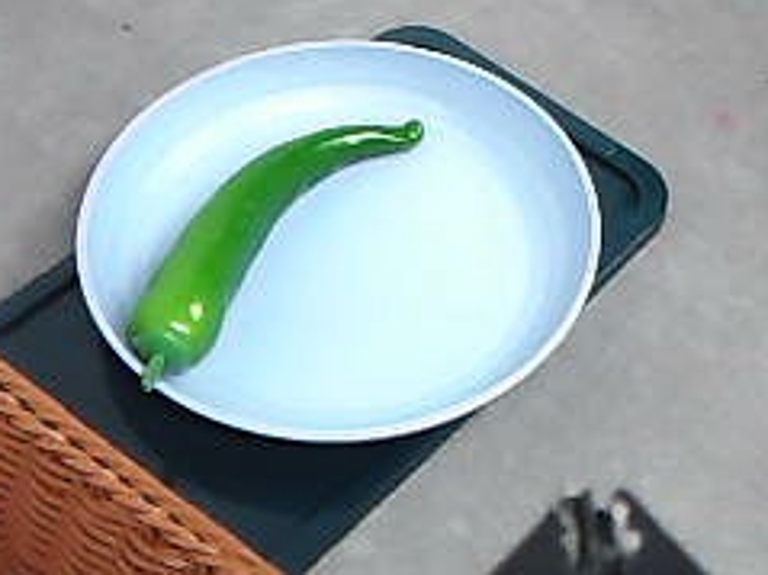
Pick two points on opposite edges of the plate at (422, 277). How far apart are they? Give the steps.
Real size ≈ 20.6 cm
Edge pixels: (78, 242), (599, 242)
Apparent size = 599 − 78 = 521 px
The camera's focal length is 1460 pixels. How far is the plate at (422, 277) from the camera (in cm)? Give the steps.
Distance from the camera = focal length × real size / apparent size = 1460 × 20.6 / 521 = 57.7 cm
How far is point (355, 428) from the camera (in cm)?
54.9
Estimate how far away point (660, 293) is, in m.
0.609
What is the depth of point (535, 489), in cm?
54.3
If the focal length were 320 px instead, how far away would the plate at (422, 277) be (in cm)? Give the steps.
Distance from the camera = focal length × real size / apparent size = 320 × 20.6 / 521 = 12.7 cm
